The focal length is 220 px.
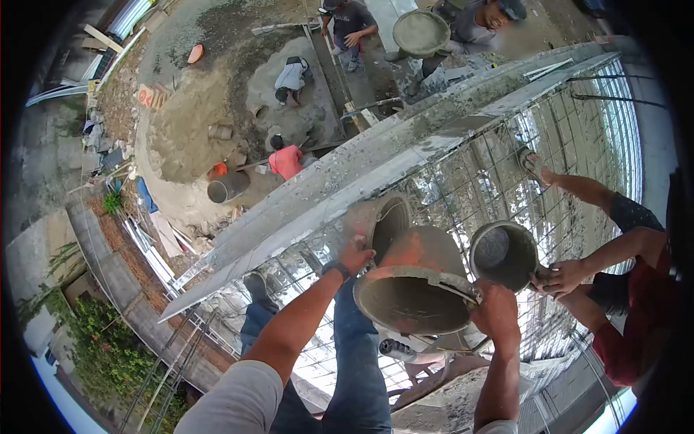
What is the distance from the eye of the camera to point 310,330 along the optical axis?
39.0cm

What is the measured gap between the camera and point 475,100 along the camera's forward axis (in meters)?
1.008

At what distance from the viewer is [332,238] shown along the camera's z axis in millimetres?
964

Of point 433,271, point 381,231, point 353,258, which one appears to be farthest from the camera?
point 381,231

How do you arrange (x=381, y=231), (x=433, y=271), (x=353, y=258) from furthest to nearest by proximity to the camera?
(x=381, y=231), (x=353, y=258), (x=433, y=271)

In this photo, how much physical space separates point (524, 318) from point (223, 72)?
5642 mm

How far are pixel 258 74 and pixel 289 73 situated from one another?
1.063 meters

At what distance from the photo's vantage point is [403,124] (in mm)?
1081

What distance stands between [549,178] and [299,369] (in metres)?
1.919

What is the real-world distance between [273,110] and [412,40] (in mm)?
3285

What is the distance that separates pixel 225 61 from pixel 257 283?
15.104 ft

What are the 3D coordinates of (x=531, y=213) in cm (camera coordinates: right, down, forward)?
(101.2, -4.1, 91.2)

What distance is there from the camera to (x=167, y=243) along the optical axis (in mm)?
4232

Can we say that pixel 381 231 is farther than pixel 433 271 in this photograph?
Yes

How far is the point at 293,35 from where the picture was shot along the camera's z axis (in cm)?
274.7

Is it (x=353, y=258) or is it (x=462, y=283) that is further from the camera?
(x=353, y=258)

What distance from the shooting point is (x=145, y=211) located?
4.047 m

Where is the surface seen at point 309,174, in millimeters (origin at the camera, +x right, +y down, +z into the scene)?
(-204, -254, 1183)

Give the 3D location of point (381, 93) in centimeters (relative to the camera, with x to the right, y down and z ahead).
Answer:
(62.8, -237.1, 362.0)

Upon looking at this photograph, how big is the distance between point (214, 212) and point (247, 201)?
0.745 metres

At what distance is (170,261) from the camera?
4.453 metres

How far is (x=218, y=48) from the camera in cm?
297.7
